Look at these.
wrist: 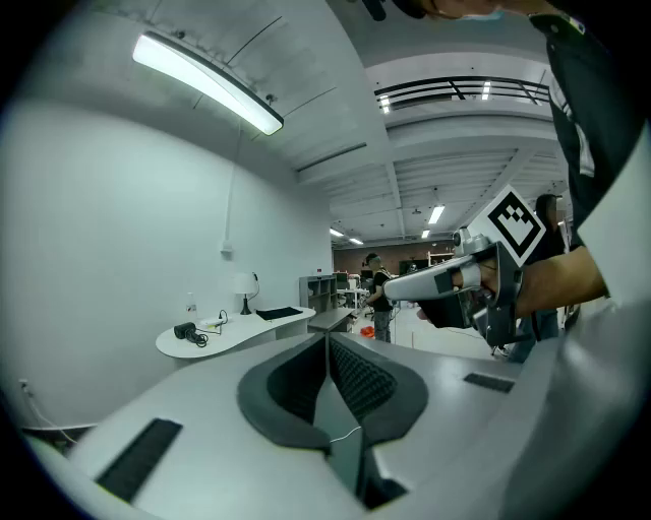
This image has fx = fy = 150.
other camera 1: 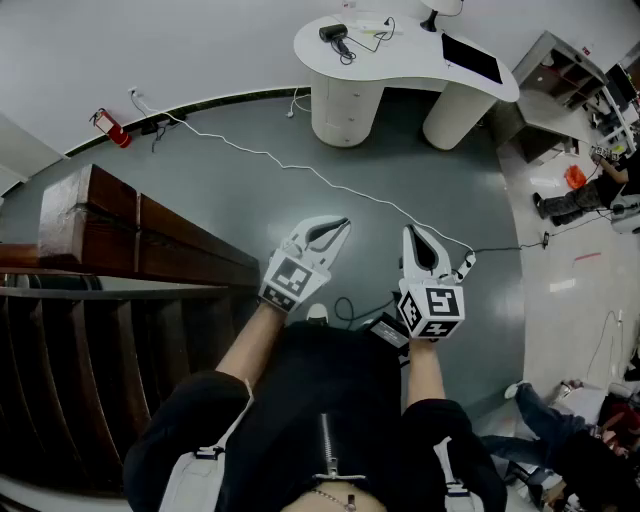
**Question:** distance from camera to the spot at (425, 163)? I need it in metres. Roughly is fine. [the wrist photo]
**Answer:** 1.8 m

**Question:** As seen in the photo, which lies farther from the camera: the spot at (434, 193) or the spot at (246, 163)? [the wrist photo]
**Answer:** The spot at (434, 193)

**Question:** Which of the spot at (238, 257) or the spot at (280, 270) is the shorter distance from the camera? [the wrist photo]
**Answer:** The spot at (238, 257)

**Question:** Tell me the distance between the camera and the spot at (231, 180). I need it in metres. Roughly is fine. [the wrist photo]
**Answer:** 1.2 m

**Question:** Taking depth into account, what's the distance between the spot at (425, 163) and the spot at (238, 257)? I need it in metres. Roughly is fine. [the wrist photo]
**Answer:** 2.6 m

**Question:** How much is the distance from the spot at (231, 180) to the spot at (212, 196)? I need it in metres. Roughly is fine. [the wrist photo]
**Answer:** 0.3 m

